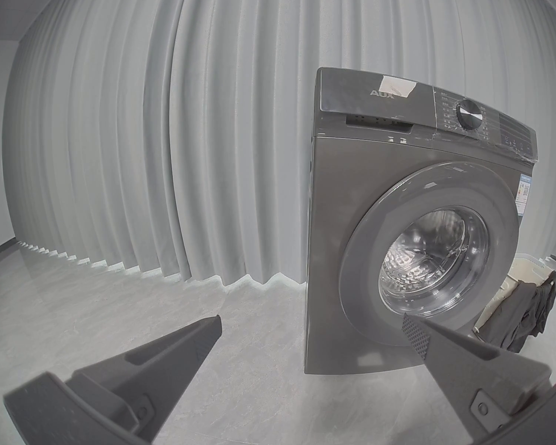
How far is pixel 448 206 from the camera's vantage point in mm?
292

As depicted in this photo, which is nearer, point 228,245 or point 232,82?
point 232,82

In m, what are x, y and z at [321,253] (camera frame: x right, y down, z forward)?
(0.087, 0.062, 0.378)

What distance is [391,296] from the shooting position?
0.437 meters

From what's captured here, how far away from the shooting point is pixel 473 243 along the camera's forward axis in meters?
0.333

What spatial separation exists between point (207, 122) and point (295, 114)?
1.272 feet

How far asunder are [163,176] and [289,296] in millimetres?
891

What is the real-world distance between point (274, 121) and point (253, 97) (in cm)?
14.2

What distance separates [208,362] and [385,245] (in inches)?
28.80

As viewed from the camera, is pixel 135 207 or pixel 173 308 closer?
pixel 173 308

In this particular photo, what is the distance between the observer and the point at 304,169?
0.817 m

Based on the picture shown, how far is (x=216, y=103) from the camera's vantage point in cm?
77.0

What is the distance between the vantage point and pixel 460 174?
0.814 ft

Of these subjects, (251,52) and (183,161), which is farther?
(183,161)

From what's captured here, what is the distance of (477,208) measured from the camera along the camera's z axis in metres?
0.267

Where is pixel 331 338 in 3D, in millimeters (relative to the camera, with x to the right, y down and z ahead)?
(137, 315, 459)

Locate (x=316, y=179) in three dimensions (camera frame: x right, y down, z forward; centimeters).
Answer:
(6.7, -7.6, 33.2)

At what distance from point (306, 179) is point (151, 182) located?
780mm

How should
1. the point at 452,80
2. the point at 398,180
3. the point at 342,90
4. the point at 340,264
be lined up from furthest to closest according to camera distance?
the point at 452,80
the point at 340,264
the point at 398,180
the point at 342,90

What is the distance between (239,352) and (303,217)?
633 mm

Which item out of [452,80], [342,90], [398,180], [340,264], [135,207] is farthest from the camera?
[135,207]

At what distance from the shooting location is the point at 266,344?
2.290 feet

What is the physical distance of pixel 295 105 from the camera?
0.740 m
